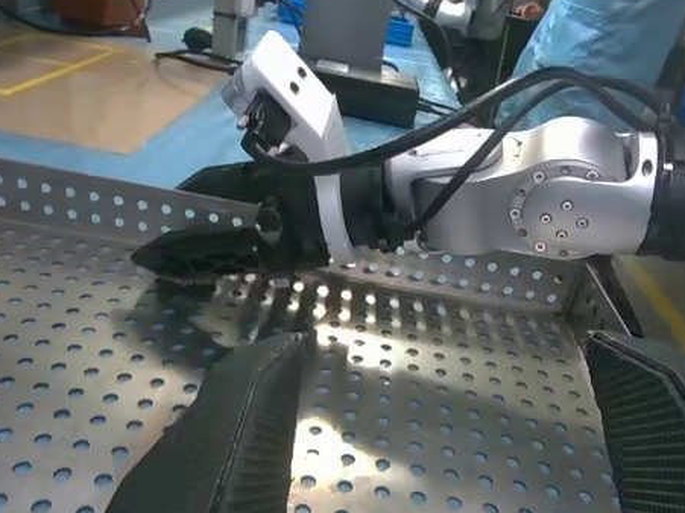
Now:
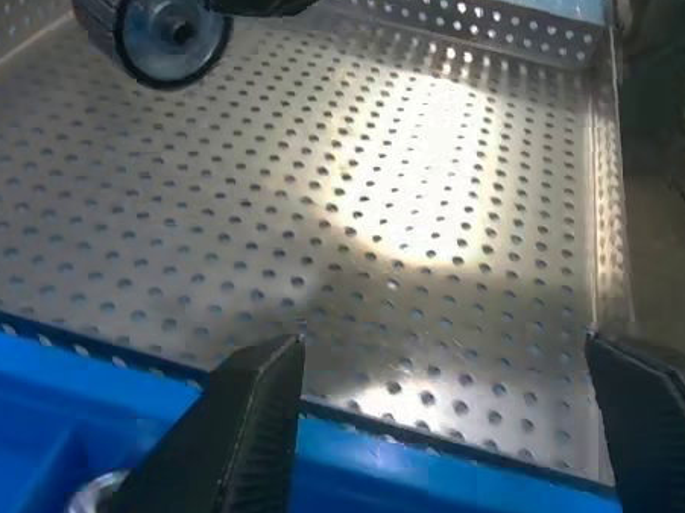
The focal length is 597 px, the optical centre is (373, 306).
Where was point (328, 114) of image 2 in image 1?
hidden
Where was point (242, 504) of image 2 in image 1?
on the gripper
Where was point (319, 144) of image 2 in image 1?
hidden
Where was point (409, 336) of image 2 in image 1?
out of view
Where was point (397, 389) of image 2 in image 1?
out of view
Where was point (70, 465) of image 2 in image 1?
out of view
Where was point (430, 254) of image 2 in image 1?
out of view
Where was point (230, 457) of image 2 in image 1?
on the gripper
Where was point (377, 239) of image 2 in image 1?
out of view
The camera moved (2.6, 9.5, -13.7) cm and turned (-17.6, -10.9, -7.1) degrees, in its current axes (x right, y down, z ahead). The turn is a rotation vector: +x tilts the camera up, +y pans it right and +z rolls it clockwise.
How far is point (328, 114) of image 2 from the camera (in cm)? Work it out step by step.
In image 1: hidden, so can't triangulate
Estimated depth ≈ 41.2 cm
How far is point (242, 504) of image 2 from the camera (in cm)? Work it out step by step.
In image 1: it moves with the camera, so can't triangulate
Estimated depth ≈ 6.7 cm
